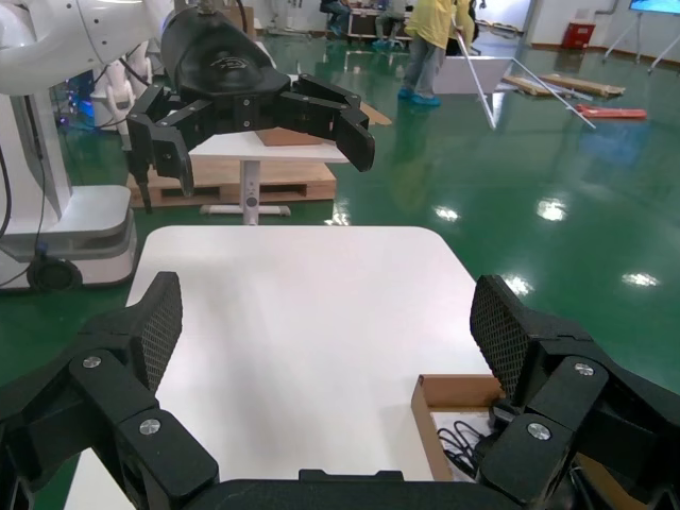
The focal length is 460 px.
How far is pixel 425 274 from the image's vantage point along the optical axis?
2.674ft

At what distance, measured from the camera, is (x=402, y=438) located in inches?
20.92

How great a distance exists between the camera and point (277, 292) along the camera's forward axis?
2.446 feet

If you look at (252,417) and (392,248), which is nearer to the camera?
(252,417)

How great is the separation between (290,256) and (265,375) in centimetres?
29.0

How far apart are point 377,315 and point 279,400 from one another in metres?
0.218

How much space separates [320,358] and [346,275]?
20.4 centimetres

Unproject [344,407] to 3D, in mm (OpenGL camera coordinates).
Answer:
(4, -185, -560)

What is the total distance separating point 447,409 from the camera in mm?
571

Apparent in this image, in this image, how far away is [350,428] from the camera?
0.536 meters

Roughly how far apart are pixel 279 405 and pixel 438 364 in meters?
0.222

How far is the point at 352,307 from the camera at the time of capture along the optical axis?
2.385 feet

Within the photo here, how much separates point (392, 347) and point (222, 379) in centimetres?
23.7

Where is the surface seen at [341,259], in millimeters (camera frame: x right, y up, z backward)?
(0, -9, -838)

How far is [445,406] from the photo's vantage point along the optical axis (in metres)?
0.572

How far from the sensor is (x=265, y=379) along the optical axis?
58.6cm

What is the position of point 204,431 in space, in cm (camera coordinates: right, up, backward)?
(-15.4, -20.1, -51.2)

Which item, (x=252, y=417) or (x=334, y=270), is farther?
(x=334, y=270)

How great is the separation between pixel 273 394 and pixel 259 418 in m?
0.037

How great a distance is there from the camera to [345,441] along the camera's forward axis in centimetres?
52.0
